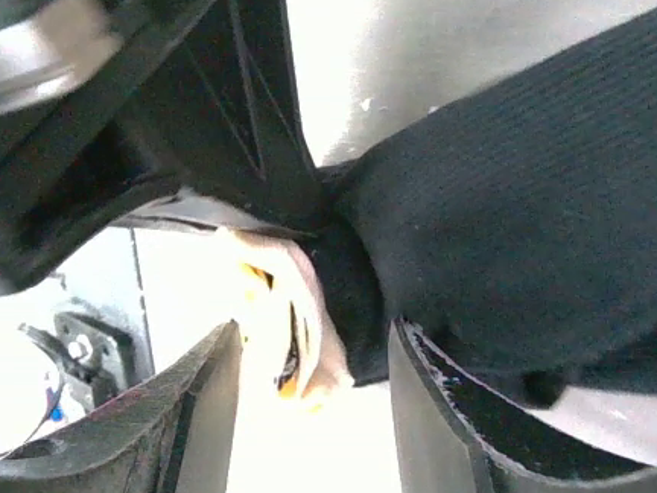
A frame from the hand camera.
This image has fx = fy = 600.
(1) Next: the spot at column 314, row 286 or the spot at column 563, row 461, which is closer to the camera?
[A] the spot at column 563, row 461
[B] the spot at column 314, row 286
Solution: A
(2) Next: the spot at column 292, row 110 or the spot at column 647, row 107, which is closer to the camera?
[A] the spot at column 647, row 107
[B] the spot at column 292, row 110
Solution: A
(3) Next: the spot at column 345, row 57 or the spot at column 590, row 145, which is closer to the camera?
[A] the spot at column 590, row 145
[B] the spot at column 345, row 57
Solution: A
(4) How far is the spot at column 561, row 387 from where the picture was taken?
[A] 54.7in
[B] 26.0in
[C] 12.4in
[D] 5.9in
Solution: D
(5) Can you measure the spot at column 314, row 286 to the spot at column 292, row 110?
[A] 1.8in
[B] 1.1in
Solution: A
